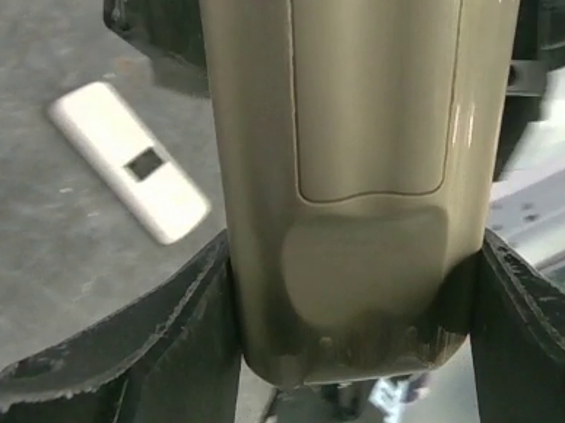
Would you say the remote control seen at (365, 73) sits under 0.2 m away from the camera? Write 1 for yes and 0 for no. Answer: 1
Farther one, point (227, 121) or point (120, 150)? Answer: point (120, 150)
How far away does point (88, 317) sit from the point where this was shot in meters? Answer: 0.431
point (13, 258) further than 0.18 m from cam
Write 1 for yes and 0 for no. Answer: 1
Point (502, 31) or point (5, 2), which one's closer? Answer: point (502, 31)
what is distance of point (266, 391) to the camera
Use meters. Answer: 0.504
Please give distance of the remote control seen at (365, 73) from point (120, 150). Use meters. Answer: 0.416
